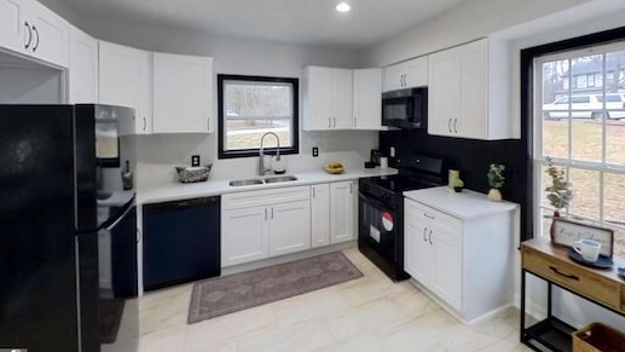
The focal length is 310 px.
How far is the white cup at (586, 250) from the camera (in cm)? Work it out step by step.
Opposite edges: (572, 246), (601, 246)
Real size ≈ 17.9 cm
Size in the image = 601 - 572 = 29 px
Distance = focal length · real size / size in the image = 310 · 17.9 / 29 = 191.3 cm
